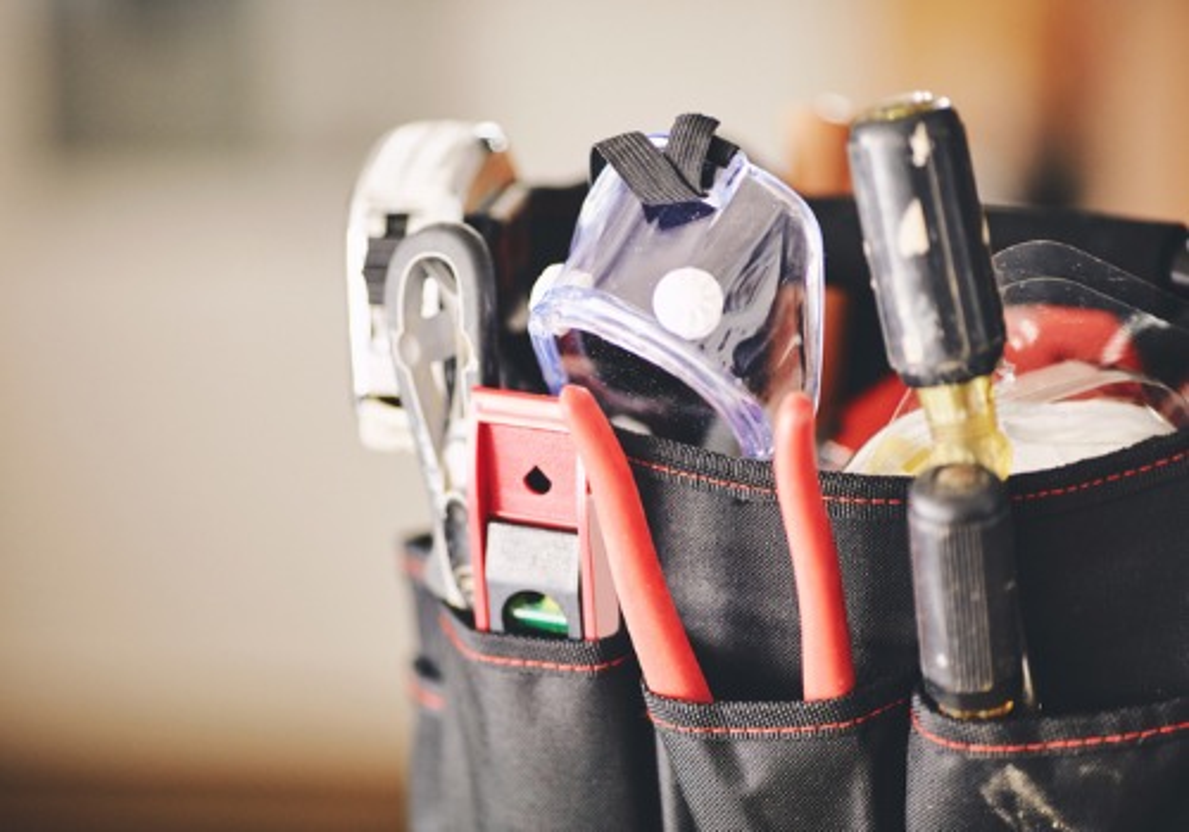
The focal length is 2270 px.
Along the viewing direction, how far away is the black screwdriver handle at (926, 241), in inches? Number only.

26.6

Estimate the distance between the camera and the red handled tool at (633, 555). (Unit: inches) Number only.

29.3

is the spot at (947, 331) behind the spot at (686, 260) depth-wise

no

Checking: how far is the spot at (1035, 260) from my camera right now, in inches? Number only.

33.1

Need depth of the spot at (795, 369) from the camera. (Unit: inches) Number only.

31.8

